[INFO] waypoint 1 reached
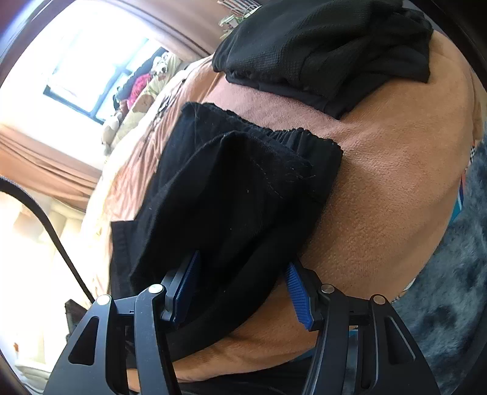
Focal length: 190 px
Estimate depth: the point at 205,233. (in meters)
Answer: 0.097 metres
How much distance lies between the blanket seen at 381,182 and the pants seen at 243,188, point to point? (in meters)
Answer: 0.069 metres
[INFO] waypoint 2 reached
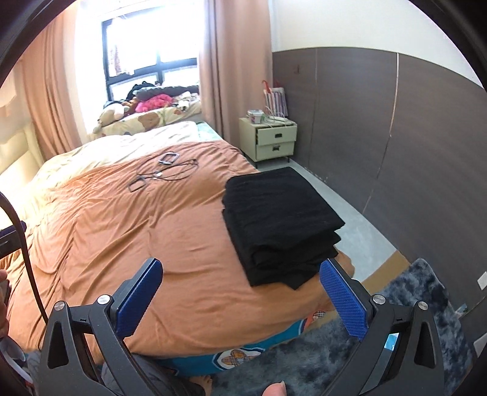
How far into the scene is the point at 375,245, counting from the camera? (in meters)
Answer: 1.006 metres
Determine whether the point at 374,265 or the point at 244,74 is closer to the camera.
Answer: the point at 374,265
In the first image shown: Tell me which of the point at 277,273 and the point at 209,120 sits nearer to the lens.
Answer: the point at 277,273
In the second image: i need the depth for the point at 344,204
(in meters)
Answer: 1.369 metres
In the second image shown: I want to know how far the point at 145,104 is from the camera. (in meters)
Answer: 1.462 metres
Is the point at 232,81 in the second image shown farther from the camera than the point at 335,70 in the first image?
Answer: yes
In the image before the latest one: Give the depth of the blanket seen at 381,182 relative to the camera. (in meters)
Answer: 0.076 metres
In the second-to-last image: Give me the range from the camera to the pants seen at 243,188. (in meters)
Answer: 0.087 metres
